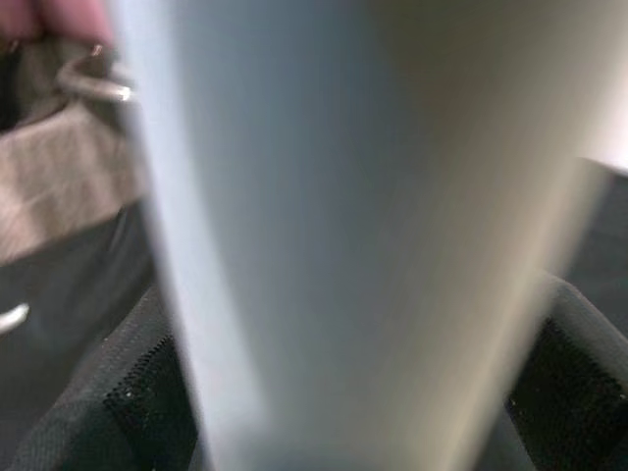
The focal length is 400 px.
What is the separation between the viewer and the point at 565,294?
6.9 cm

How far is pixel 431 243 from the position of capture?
0.051 meters

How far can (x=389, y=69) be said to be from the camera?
0.145 ft

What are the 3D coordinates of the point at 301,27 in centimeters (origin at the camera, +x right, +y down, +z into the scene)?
(-0.1, -2.2, 4.4)

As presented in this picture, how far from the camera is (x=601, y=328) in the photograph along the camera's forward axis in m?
0.064

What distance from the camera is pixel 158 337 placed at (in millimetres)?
64

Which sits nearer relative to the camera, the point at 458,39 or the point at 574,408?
the point at 458,39

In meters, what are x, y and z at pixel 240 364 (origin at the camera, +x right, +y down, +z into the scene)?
(-0.012, 0.021, 0.063)

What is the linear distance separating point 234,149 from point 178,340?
34mm

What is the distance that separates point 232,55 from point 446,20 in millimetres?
24

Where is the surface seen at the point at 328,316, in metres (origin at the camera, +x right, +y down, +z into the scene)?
(0.002, 0.012, 0.057)

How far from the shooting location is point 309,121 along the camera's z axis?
4.8 centimetres

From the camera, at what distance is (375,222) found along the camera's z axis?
5.1 centimetres

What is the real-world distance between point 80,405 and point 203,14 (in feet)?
0.174

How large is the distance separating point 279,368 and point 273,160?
3.3 cm

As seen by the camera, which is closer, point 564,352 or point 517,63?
point 517,63

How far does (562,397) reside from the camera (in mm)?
65

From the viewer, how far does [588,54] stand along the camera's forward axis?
4.3 cm
